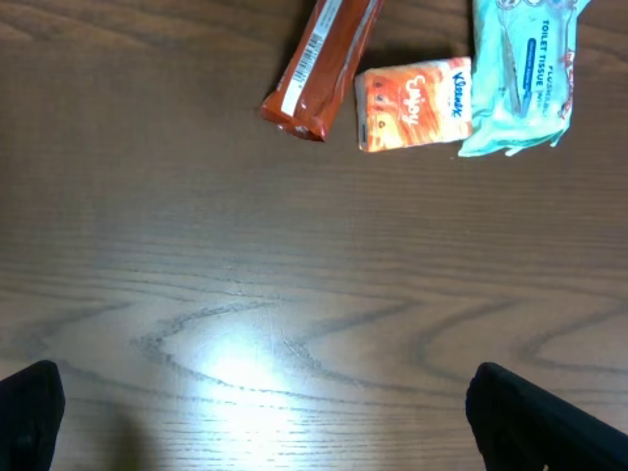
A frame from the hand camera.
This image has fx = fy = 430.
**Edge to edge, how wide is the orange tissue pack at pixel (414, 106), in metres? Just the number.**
0.051

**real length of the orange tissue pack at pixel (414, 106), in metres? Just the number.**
0.075

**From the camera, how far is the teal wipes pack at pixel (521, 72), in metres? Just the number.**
0.273

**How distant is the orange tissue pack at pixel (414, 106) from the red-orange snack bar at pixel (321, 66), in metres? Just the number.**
0.067

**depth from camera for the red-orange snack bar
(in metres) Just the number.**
0.275

